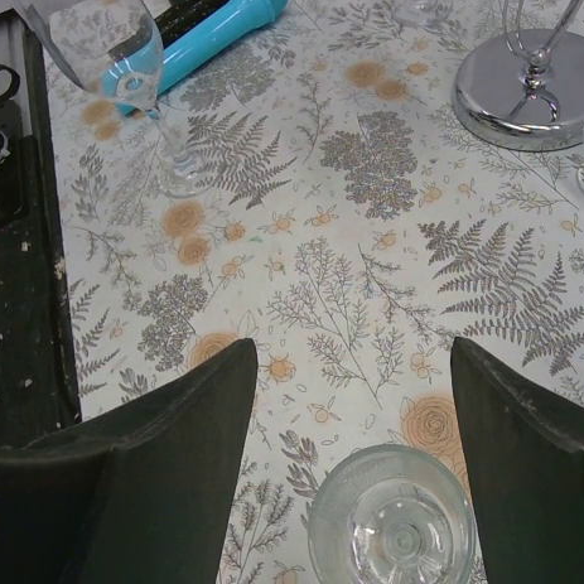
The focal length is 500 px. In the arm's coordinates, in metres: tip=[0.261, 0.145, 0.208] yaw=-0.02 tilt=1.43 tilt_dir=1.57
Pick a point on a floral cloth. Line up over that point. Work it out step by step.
Floral cloth: at (361, 233)
Spot straight below the gripper: (398, 477)
Offset right in the image ≈ -0.024 m
Offset up in the image ≈ 0.191 m
Image right, in the arm's axes = (cos(yaw), sin(yaw)) = (cos(-0.02), sin(-0.02)) = (1.000, -0.020)
Image up, in the arm's axes = (-sin(yaw), cos(yaw)) = (0.020, 1.000)
Move = offset right · image right + offset up · image up = -0.024 · (1.000, -0.020) + 0.191 · (0.020, 1.000) = (-0.020, 0.191) m
Goal = tip + move = (0.261, 0.145) + (-0.020, 0.191) = (0.241, 0.336) m
Distance to move = √((-0.020)² + 0.191²) = 0.192 m
Already lined up (within 0.02 m)? 0.192 ≥ 0.02, so no
